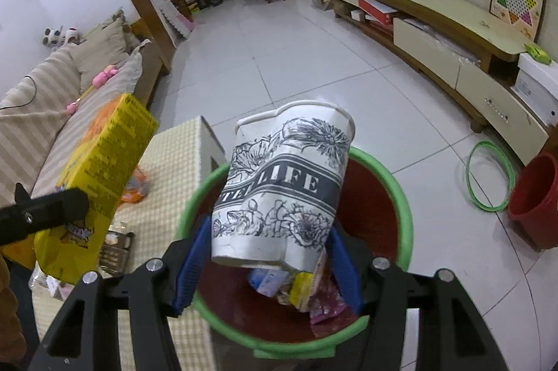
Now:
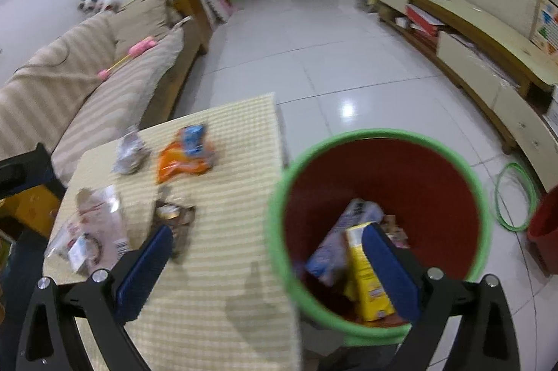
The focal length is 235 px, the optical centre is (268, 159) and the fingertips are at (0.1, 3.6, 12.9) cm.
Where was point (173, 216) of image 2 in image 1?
[115, 242]
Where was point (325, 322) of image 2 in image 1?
[231, 337]
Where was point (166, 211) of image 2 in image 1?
[110, 238]
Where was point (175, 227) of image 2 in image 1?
[116, 252]
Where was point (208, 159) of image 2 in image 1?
[140, 189]
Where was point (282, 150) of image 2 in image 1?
[202, 173]
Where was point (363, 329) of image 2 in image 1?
[267, 344]
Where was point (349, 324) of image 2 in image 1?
[251, 340]
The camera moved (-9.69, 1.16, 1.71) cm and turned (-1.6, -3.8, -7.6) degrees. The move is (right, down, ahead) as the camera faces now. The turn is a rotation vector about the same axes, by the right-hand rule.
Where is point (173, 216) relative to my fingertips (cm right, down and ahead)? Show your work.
Match in image 1: (115, 242)
Lens distortion: too large to triangulate
Depth by eye ~ 26.8 cm
Right of the camera ~ -11.7 cm
Down from the camera ~ 7.0 cm
Offset = (right, down, depth) - fingertips = (-11.7, 7.0, 26.8) - (0.1, 3.6, 12.9) = (-11.8, 3.4, 13.9) cm
If I closed now, would that point be between the fingertips? no
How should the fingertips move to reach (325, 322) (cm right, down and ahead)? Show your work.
Match in image 1: (231, 337)
Lens distortion: too large to triangulate
Depth by eye ~ 15.7 cm
Right of the camera ~ 4.7 cm
Down from the camera ~ 13.6 cm
Offset = (right, down, depth) - fingertips = (4.7, 13.6, 15.7) - (0.1, 3.6, 12.9) = (4.6, 10.0, 2.8) cm
If I closed now, would that point be between the fingertips? no
